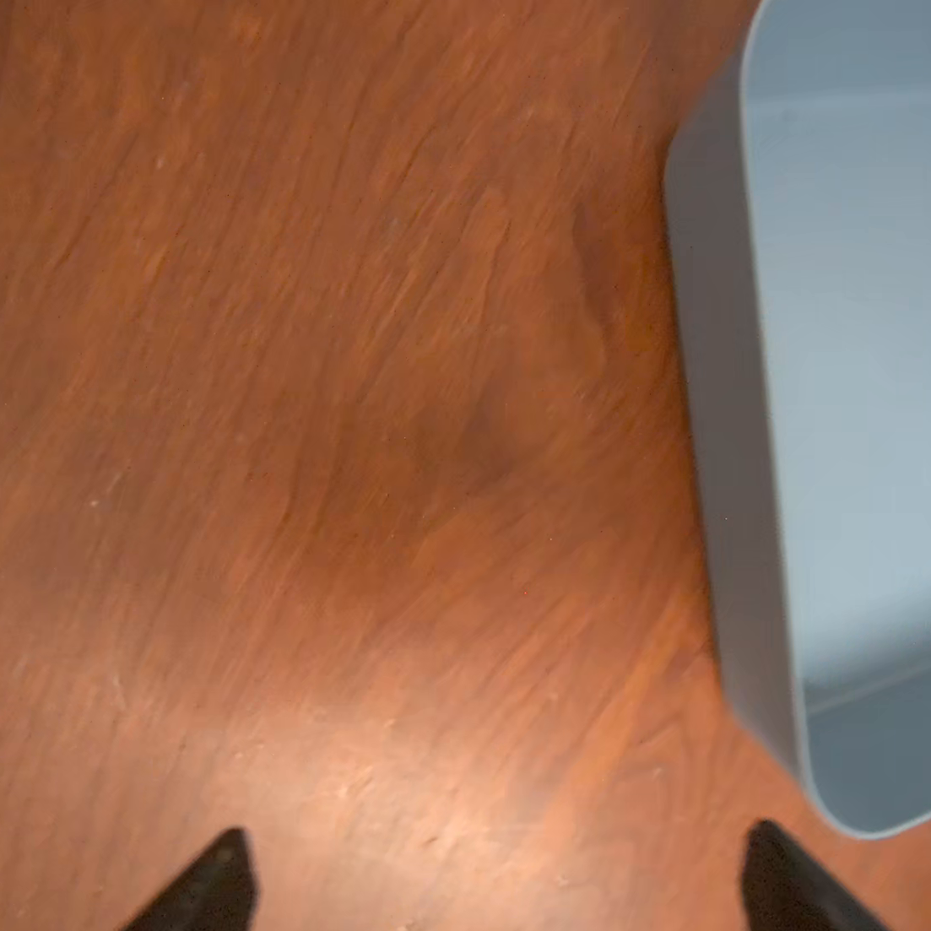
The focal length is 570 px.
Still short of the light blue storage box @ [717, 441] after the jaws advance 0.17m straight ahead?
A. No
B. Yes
A
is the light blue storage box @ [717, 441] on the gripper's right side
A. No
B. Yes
B
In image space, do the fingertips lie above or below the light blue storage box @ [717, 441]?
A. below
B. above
A
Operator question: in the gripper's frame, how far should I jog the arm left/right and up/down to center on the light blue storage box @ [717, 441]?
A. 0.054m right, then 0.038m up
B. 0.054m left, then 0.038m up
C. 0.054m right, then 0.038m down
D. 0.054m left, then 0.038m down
A
